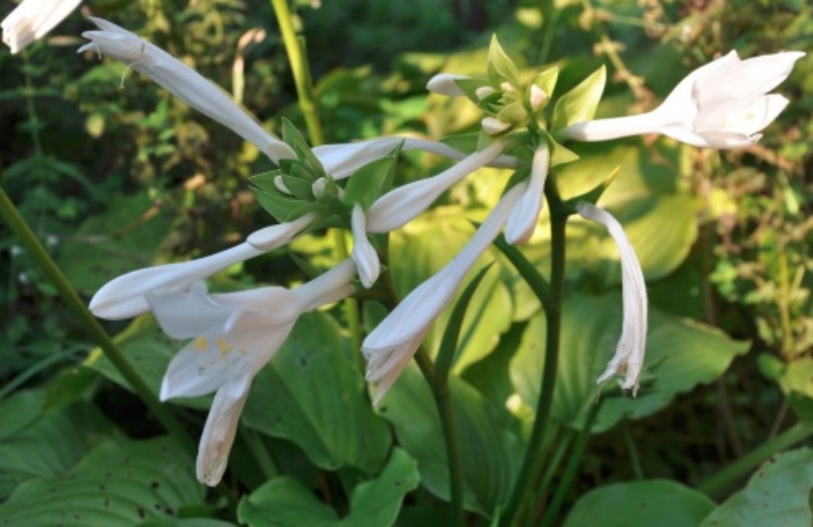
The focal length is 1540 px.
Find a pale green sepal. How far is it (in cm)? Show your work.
Location: (579, 101)
Edge pixels: (552, 165), (605, 69)
Size in the image = √((605 − 552)² + (165 − 69)²) = 110 px
Actual size ≈ 4.7 cm
Depth = focal length × actual size / size in the image = 1540 × 4.7 / 110 = 65.8 cm
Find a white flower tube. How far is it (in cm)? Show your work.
Location: (708, 104)
Edge pixels: (568, 135), (804, 54)
Size in the image = √((804 − 568)² + (135 − 54)²) = 250 px
Actual size ≈ 9.8 cm
Depth = focal length × actual size / size in the image = 1540 × 9.8 / 250 = 60.4 cm
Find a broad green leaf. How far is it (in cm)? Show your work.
Location: (595, 348)
Edge pixels: (511, 368), (747, 350)
Size in the image = √((747 − 511)² + (368 − 350)²) = 237 px
Actual size ≈ 14.1 cm
Depth = focal length × actual size / size in the image = 1540 × 14.1 / 237 = 91.6 cm
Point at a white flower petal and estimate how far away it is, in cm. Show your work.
Location: (428, 303)
Edge pixels: (368, 378), (524, 184)
Size in the image = √((524 − 368)² + (378 − 184)²) = 249 px
Actual size ≈ 9.6 cm
Depth = focal length × actual size / size in the image = 1540 × 9.6 / 249 = 59.4 cm
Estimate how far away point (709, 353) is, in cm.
91.2
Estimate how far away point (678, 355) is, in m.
0.918
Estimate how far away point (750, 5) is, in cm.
105.5
